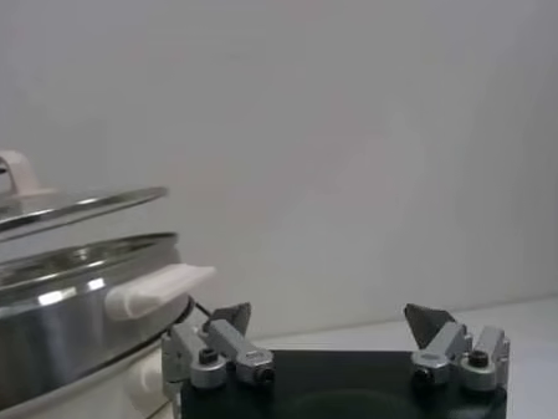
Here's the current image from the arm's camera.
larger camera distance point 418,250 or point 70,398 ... Point 418,250.
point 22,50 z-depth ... 71.7 cm.
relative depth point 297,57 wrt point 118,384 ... 33.5 cm.
